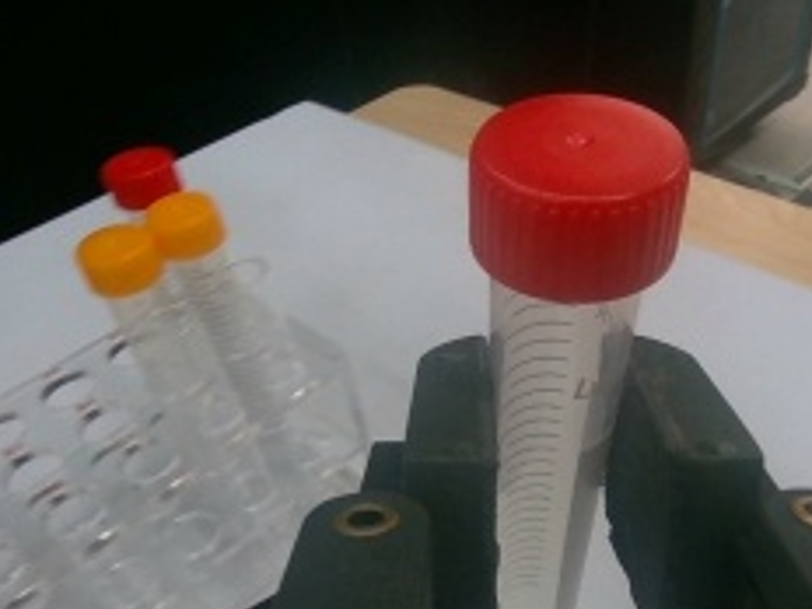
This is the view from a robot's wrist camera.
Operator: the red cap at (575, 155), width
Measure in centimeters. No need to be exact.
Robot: 2 cm
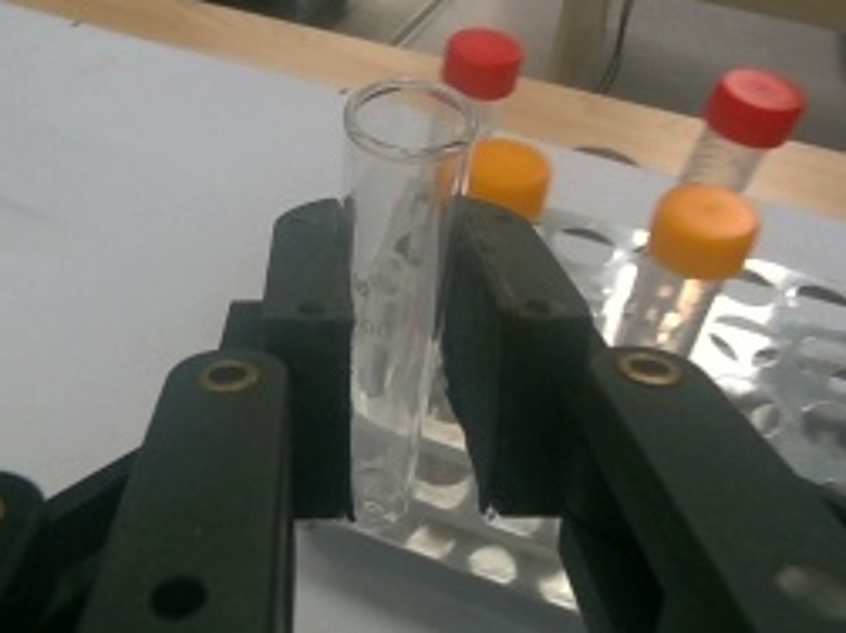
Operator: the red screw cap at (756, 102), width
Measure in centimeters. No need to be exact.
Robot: 2 cm
